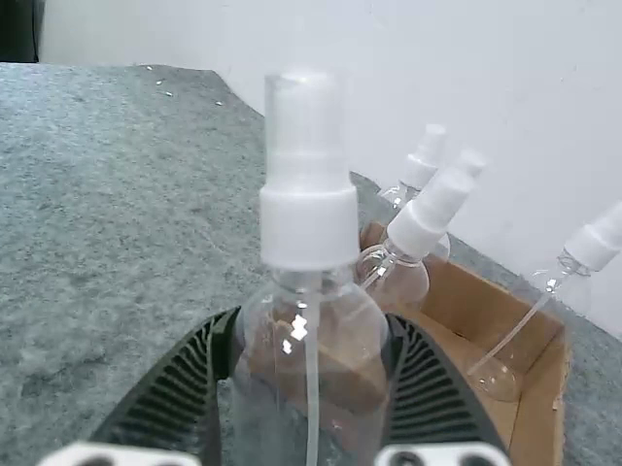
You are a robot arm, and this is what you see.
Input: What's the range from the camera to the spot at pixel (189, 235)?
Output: approx. 31.5 cm
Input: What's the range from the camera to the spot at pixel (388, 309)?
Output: approx. 22.0 cm
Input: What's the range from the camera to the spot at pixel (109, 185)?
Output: approx. 34.2 cm
